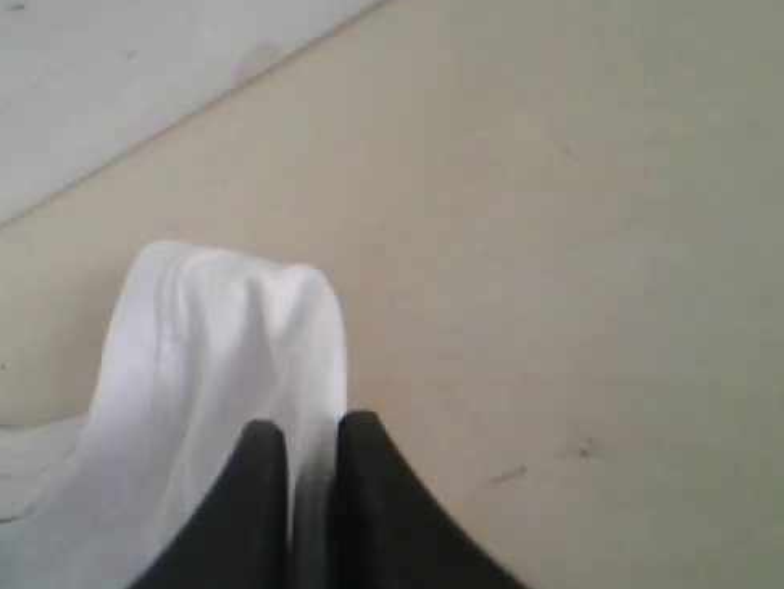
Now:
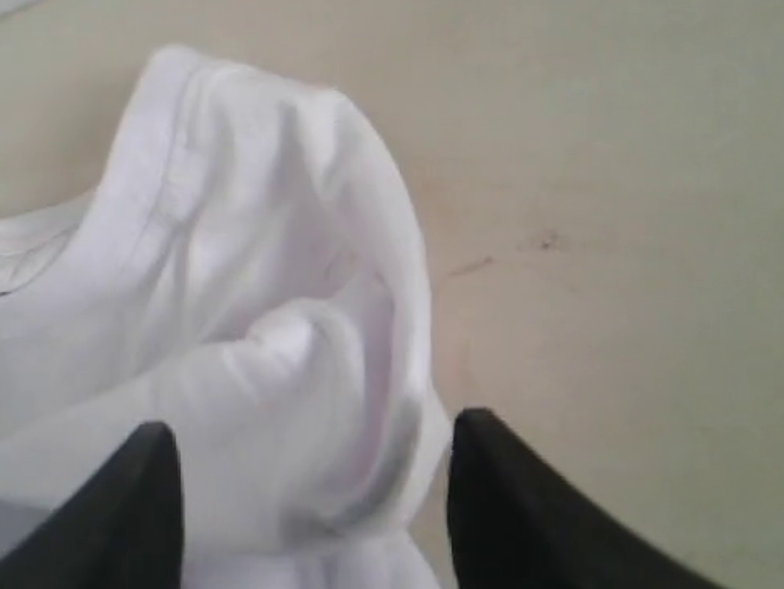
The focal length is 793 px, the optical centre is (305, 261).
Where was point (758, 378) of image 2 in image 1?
out of view
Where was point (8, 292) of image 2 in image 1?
[20, 516]
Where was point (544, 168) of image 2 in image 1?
[570, 366]
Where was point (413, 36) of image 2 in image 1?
[416, 229]
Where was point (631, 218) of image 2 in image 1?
[674, 421]
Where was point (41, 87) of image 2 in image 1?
[55, 291]
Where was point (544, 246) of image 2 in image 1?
[582, 452]
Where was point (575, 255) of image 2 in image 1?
[617, 463]
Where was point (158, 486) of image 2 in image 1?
on the gripper
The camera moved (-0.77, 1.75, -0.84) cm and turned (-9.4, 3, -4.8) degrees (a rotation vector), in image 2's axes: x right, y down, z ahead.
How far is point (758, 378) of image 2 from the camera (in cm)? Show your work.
Same point in image 1: out of view, so can't triangulate
Depth by eye ≈ 13.8 cm
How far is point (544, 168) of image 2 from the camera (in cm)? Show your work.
Same point in image 1: (570, 366)
Lens distortion: small
Corrected for the turn = (570, 366) rotated by (9.4, -3, 4.8) degrees = (518, 254)
Parallax in y = 254 - 168 = 86 px
Pixels from centre = 254 - 261 = -7 px
Depth = (focal length * move down - pixels from centre * move ahead) / parallax = (793 * 1.75 - (-7) * (-0.84)) / 86 = (1387.75 - 5.88) / 86 = 1381.87 / 86 = 16.1 cm
